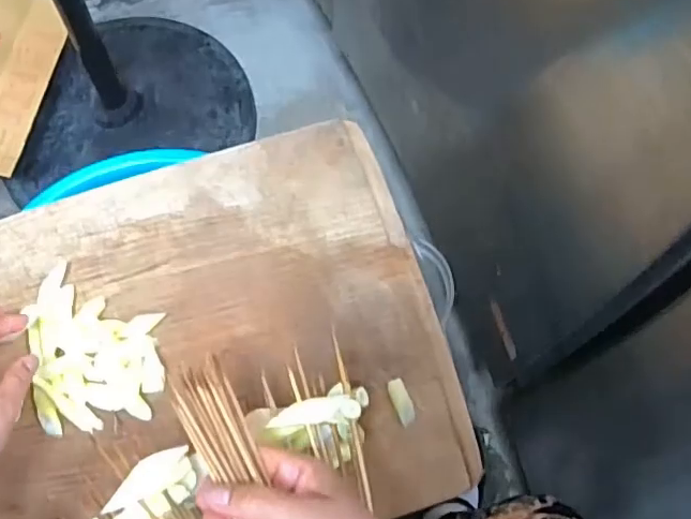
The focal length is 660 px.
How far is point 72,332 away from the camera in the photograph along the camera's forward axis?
19.63 inches

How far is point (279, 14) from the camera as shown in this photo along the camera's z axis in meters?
1.190

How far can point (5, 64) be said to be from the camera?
0.909 meters

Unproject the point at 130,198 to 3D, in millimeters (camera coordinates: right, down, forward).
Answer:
(-188, -55, 559)

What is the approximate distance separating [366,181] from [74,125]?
609 mm

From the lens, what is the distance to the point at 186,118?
3.287 feet

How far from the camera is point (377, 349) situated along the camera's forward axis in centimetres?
52.9

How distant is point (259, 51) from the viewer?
44.89 inches

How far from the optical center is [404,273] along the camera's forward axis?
1.818 feet

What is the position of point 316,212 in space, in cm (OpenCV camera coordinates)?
(-2.5, -4.0, 56.8)

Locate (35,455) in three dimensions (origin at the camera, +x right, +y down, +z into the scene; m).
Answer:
(-0.242, 0.159, 0.469)

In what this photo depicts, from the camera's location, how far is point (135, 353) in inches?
19.64

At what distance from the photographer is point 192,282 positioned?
20.95 inches
